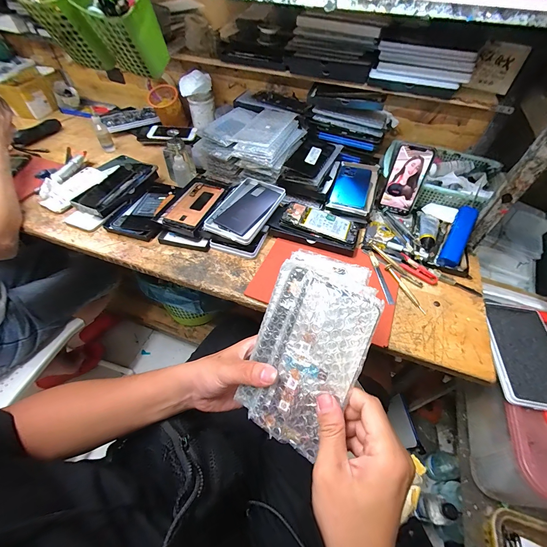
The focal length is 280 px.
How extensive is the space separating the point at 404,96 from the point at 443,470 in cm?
96.0

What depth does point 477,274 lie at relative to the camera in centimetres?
54.7

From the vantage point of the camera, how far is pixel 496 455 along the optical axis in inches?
17.29

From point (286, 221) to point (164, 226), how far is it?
9.82 inches

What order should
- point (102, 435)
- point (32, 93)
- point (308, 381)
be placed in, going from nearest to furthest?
point (308, 381) < point (102, 435) < point (32, 93)

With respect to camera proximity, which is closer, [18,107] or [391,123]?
[391,123]

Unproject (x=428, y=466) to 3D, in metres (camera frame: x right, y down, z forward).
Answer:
(0.441, 0.548, 0.789)

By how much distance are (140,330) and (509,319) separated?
1184 millimetres

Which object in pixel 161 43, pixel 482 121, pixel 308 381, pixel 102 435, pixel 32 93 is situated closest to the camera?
pixel 308 381

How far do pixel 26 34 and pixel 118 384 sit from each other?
38.69 inches

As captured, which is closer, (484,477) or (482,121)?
(484,477)

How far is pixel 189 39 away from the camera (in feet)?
2.27

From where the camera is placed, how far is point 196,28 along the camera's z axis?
67.8 cm

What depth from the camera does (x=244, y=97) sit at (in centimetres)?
72.2

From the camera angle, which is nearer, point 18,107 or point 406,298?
point 406,298

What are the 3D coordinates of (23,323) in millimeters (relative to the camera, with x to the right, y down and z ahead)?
(-580, 117, 645)

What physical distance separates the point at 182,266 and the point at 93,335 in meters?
0.82

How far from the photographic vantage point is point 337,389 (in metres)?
0.26

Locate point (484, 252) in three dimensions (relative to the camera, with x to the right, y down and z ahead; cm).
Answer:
(54.0, -5.4, 71.0)

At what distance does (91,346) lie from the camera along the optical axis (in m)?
1.08

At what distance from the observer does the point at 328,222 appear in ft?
1.95

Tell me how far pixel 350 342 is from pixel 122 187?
60.2 centimetres

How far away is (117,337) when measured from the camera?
112.3 cm
